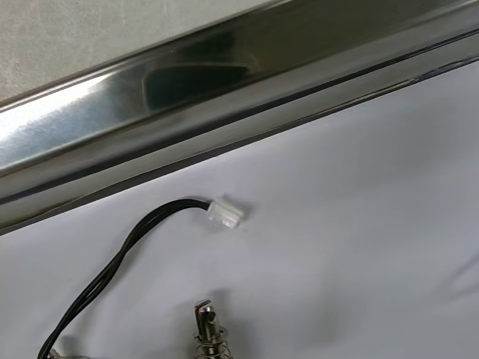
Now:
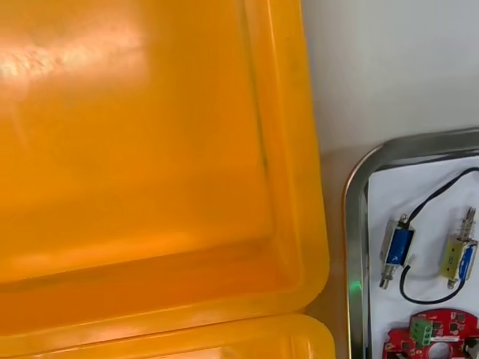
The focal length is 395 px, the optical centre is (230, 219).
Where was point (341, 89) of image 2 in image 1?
out of view
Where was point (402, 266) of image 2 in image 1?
out of view
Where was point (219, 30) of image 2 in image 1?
out of view
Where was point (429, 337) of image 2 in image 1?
out of view
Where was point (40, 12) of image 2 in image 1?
out of view
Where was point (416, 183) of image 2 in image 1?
[57, 268]
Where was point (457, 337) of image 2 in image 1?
out of view
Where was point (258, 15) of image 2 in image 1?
out of view
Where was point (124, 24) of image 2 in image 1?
out of view
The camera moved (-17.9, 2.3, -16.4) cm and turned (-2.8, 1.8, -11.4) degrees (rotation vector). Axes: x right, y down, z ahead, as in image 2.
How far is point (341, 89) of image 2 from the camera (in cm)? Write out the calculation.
Same point in image 1: out of view, so can't triangulate
Estimated depth ≈ 25.0 cm
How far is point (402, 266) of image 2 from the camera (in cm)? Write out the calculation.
Same point in image 1: out of view, so can't triangulate
Estimated depth ≈ 27.8 cm
